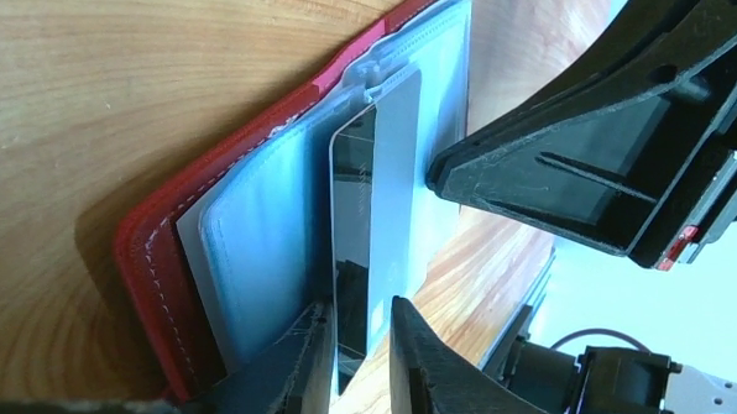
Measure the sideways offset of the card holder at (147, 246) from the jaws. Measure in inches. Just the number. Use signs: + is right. -1.4
